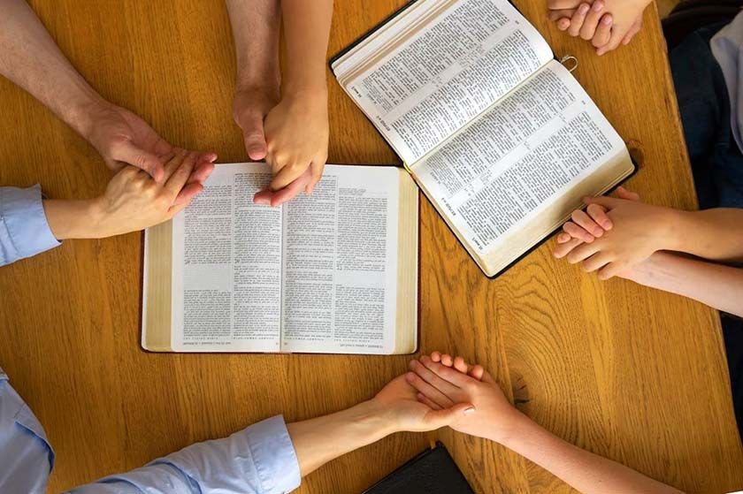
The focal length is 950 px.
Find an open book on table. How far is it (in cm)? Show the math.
Pixel: (287, 266)
Edges: (144, 287), (417, 250)
Size in the image = sqrt((417 - 144)^2 + (287 - 250)^2) = 275 px
Physical size: about 31.0 cm
Depth = focal length * physical size / size in the image = 950 * 31.0 / 275 = 107.1 cm
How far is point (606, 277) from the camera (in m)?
1.049
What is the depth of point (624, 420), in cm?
104.4
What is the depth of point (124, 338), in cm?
105.1
